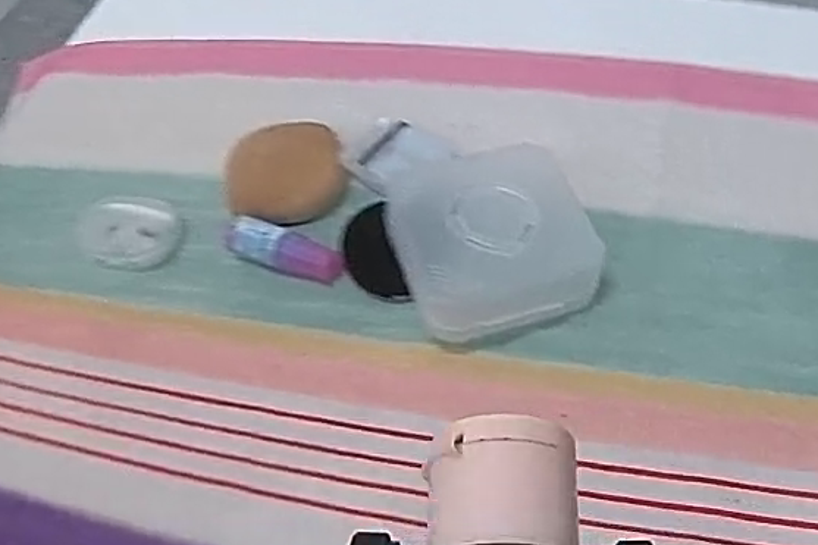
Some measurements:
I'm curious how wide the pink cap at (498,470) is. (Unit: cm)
~1.9 cm

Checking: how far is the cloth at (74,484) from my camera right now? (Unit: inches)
~14.4 in

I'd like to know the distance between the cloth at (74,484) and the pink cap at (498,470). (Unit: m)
~0.314 m

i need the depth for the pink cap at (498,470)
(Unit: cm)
~11.7 cm

